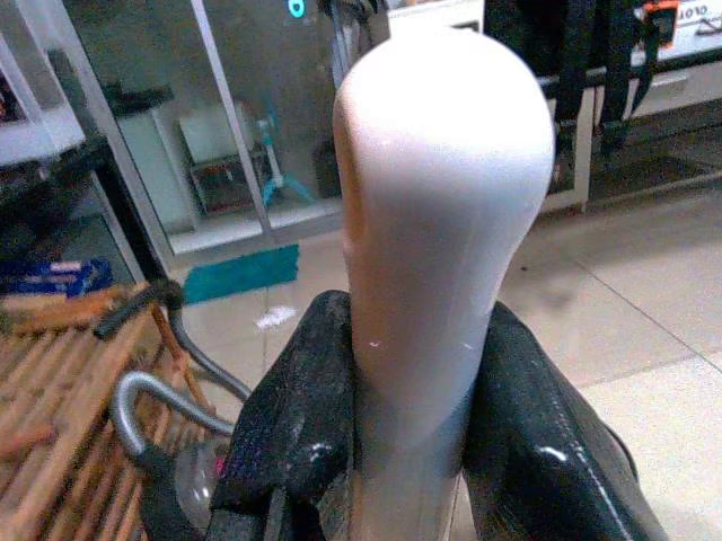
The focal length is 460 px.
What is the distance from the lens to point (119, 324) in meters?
0.783

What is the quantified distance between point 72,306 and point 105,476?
12.61 inches

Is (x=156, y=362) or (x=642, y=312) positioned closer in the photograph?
(x=156, y=362)

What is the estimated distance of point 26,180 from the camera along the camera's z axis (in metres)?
1.020

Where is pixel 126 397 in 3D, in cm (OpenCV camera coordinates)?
(-37.4, 19.6, 70.6)

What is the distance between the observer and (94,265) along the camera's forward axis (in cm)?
108.8

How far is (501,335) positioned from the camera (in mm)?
71

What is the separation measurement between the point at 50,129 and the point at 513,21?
44.03 inches

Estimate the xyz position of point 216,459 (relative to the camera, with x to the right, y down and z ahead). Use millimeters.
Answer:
(-248, 308, 745)

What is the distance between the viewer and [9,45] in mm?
1053

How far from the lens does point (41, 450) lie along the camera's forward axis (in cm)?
56.5

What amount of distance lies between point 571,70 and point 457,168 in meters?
0.855

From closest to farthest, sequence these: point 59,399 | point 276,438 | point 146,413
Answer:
point 276,438 < point 59,399 < point 146,413

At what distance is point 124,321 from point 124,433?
21.4cm

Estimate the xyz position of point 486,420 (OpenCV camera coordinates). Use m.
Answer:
(0.017, 0.021, 0.065)

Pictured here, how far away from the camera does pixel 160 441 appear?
76.9 cm

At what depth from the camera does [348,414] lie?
6.3cm

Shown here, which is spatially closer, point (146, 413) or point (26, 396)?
point (26, 396)

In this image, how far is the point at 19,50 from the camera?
3.560ft

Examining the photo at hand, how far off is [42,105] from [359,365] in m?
1.402

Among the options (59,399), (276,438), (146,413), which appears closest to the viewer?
(276,438)

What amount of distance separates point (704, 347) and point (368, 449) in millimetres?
1246

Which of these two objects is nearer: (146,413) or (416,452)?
(416,452)
